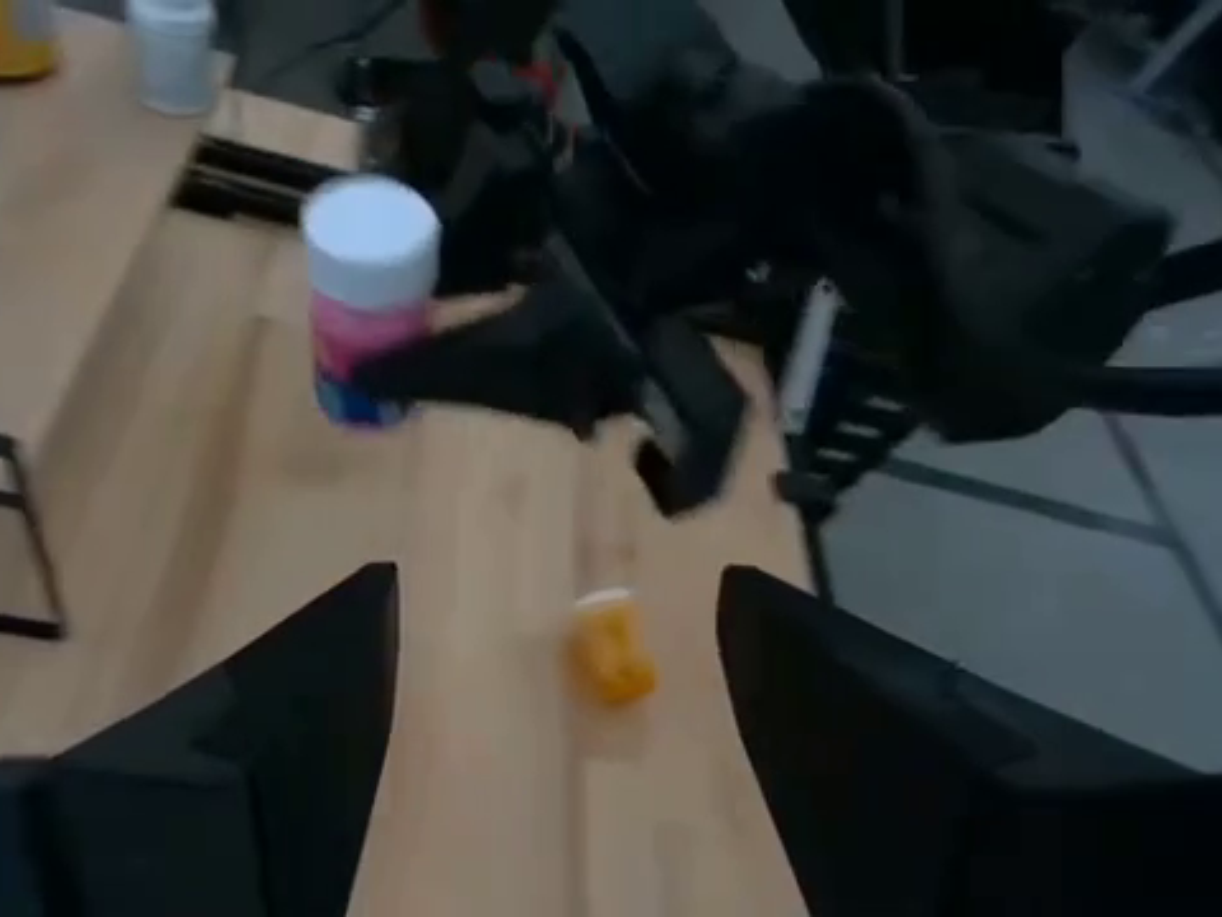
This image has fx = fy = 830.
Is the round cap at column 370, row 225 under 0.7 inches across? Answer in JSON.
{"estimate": false}
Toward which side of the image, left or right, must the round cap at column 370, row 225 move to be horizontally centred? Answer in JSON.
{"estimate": "right"}
